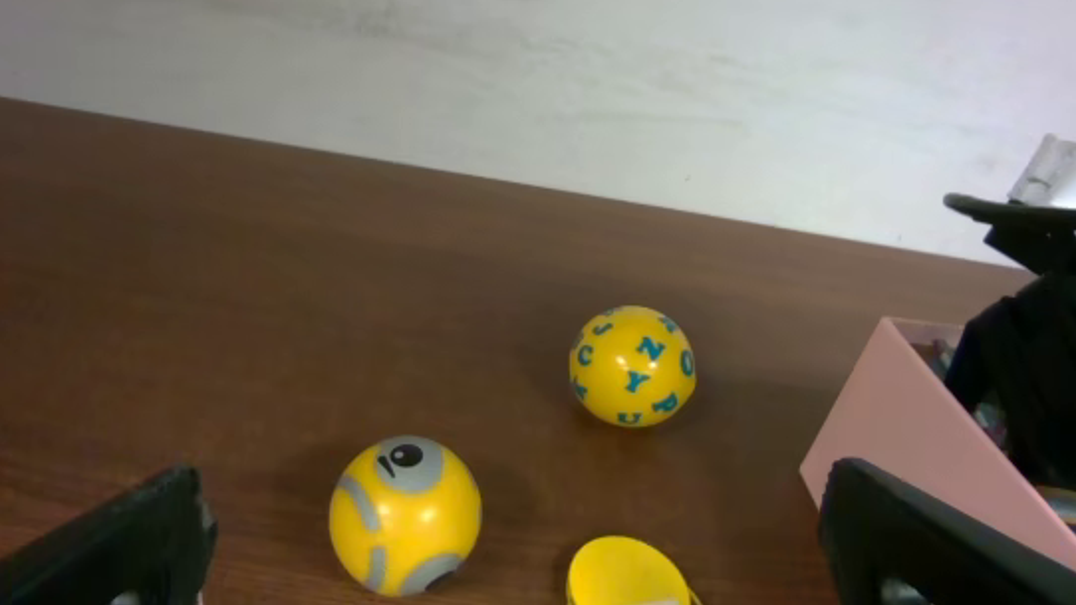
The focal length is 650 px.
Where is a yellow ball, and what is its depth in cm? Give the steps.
Location: (407, 494)
Opposite edges: (338, 554), (469, 475)
Span in the image = √((469 − 338)² + (554 − 475)²) = 153 px
Real span ≈ 5.5 cm
Distance = focal length × real span / span in the image = 650 × 5.5 / 153 = 23.4 cm
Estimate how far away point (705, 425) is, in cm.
36.8
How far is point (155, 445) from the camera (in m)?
0.296
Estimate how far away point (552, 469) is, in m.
0.322
